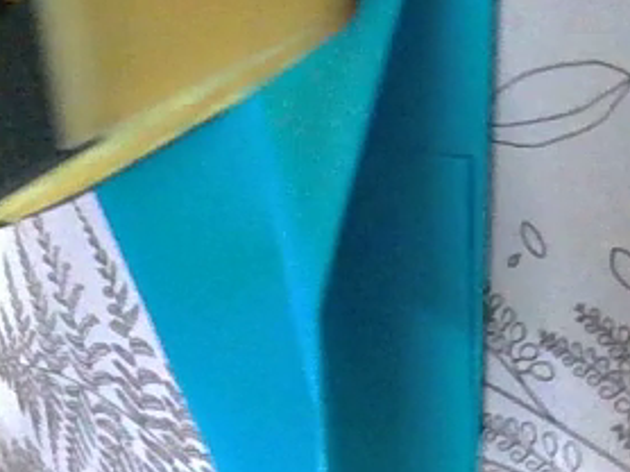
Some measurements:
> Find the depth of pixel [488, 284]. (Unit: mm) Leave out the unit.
112
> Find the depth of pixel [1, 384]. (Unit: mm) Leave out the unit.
292
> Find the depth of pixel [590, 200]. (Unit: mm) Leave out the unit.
98
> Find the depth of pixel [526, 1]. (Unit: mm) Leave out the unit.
100
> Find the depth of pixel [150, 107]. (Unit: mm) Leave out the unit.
95
